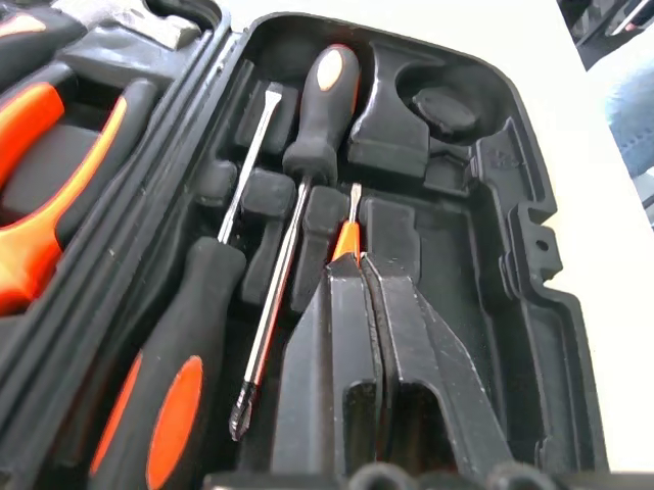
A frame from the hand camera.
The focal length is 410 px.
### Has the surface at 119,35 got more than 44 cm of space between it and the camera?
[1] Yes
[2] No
2

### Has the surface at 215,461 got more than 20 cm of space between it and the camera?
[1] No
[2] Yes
1

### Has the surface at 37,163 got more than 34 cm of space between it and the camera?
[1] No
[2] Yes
1

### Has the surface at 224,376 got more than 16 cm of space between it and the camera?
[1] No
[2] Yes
1

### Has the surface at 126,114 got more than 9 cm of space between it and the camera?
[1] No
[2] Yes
2

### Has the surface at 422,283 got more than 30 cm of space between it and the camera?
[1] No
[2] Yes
1

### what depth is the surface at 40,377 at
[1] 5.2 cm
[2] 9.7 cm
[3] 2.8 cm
2

